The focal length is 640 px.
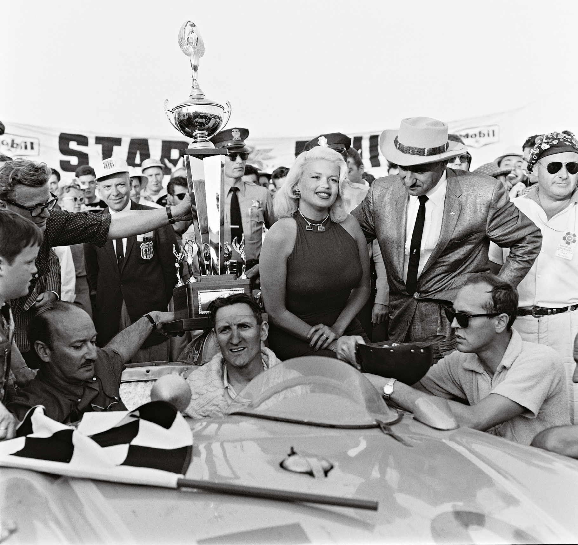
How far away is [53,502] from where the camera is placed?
1401mm

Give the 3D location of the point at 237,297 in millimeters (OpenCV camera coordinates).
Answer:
(-228, 111, 2803)

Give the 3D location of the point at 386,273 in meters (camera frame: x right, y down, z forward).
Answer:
(0.59, 0.01, 3.88)

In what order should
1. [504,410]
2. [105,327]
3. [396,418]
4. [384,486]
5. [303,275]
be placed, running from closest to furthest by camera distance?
[384,486] → [396,418] → [504,410] → [303,275] → [105,327]

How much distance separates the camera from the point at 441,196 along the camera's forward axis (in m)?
3.24

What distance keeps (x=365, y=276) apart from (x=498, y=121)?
638 cm

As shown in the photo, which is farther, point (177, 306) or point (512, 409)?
point (177, 306)

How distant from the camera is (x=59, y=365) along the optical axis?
2.52m

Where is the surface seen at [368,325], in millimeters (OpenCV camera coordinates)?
(517, 347, 4160)

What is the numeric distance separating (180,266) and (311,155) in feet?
3.32

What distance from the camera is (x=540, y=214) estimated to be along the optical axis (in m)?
3.55

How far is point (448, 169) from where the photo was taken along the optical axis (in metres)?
3.46

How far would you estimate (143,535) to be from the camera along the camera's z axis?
1265 millimetres

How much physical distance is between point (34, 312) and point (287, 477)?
1908 mm

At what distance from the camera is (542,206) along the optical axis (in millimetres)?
3580

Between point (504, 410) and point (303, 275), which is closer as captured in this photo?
point (504, 410)

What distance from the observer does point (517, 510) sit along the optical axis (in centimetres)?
136

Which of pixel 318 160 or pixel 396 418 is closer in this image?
pixel 396 418

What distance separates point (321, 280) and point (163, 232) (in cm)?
188

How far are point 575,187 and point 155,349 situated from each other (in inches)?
102

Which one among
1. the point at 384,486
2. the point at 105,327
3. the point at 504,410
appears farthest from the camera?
the point at 105,327

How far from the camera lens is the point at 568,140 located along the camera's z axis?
11.4 ft

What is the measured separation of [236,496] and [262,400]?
592mm
